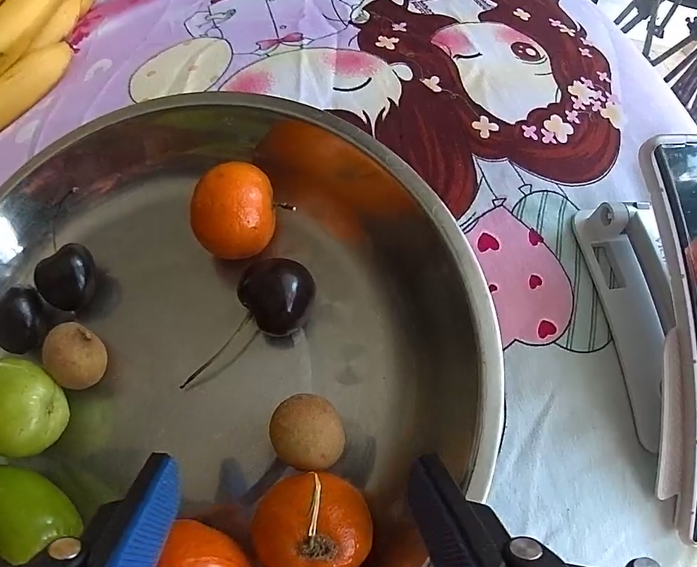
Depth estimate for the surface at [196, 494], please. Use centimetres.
13.8 cm
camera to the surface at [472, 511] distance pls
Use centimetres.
8.2 cm
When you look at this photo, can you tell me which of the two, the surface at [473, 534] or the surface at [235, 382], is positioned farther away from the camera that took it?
the surface at [235, 382]
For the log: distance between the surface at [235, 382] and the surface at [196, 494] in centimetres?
4.4 cm
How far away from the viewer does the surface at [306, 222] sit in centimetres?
17.8 cm
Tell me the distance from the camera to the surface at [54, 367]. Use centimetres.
13.4 cm
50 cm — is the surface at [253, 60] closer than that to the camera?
yes
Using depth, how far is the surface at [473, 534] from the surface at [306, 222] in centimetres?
13.3 cm
